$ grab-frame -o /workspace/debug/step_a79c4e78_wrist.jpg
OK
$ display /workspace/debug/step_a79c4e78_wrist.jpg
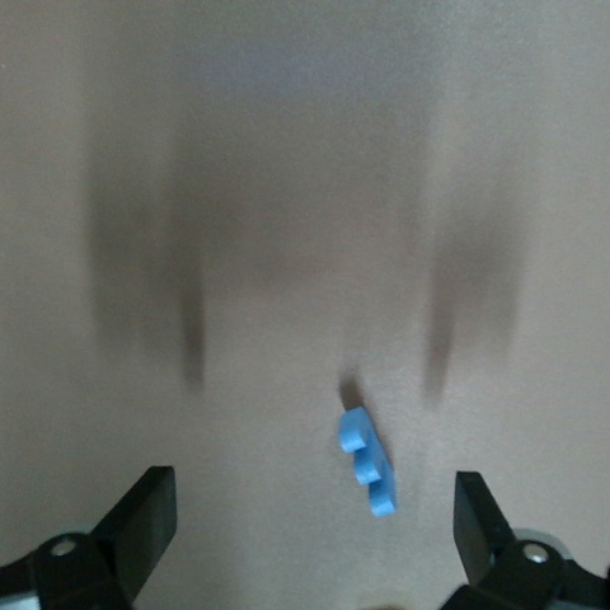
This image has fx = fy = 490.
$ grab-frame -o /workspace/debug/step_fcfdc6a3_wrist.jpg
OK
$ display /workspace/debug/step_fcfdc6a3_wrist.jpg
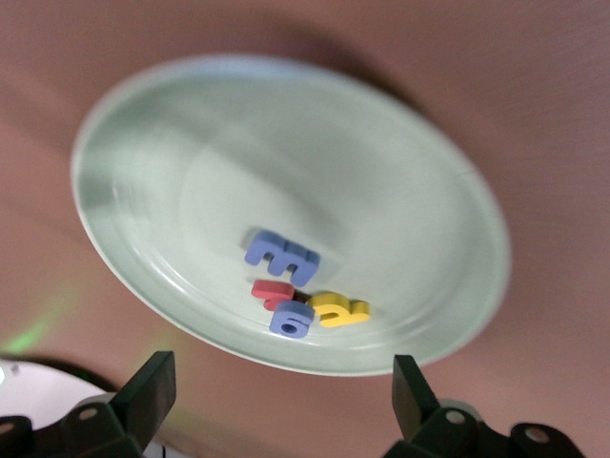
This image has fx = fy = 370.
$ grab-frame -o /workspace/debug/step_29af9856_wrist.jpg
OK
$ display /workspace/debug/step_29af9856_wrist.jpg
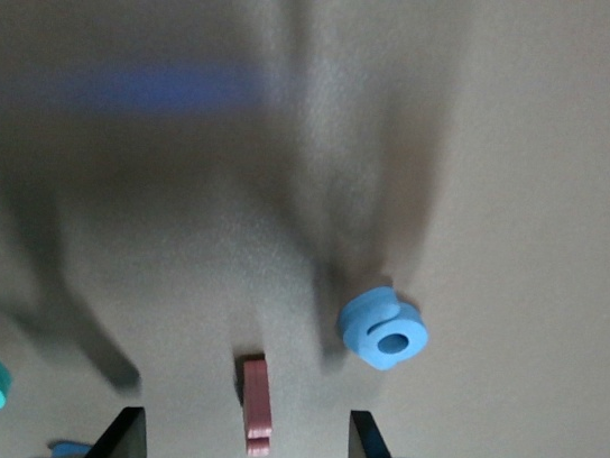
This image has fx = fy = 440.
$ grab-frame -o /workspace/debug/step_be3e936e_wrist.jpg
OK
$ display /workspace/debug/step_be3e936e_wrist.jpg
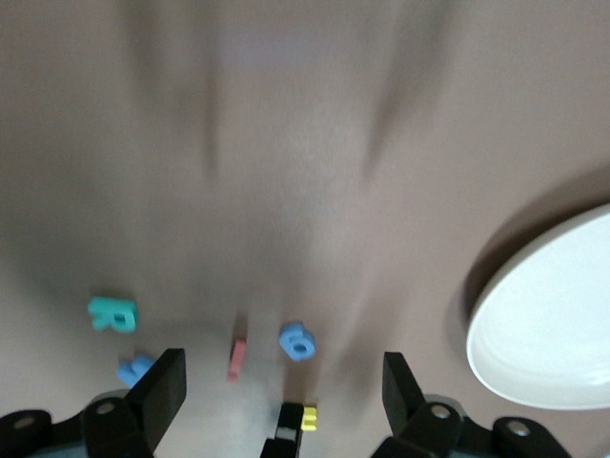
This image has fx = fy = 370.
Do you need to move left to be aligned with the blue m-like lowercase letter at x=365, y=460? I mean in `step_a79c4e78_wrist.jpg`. No.
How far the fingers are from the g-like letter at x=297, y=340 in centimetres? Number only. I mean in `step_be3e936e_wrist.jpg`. 12.4
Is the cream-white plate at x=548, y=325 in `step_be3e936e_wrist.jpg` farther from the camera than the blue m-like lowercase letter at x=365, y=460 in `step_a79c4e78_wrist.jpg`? Yes.
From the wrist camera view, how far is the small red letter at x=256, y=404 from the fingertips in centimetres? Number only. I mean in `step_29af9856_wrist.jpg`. 2.6
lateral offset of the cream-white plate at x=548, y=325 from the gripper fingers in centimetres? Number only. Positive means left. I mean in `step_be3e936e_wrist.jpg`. -18.7
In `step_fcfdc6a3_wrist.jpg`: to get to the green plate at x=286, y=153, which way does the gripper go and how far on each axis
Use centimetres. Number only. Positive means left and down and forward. (-0.1, -9.6, -0.4)
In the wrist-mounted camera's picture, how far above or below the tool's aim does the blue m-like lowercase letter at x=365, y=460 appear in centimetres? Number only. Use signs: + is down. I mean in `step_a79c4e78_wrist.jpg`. -0.8
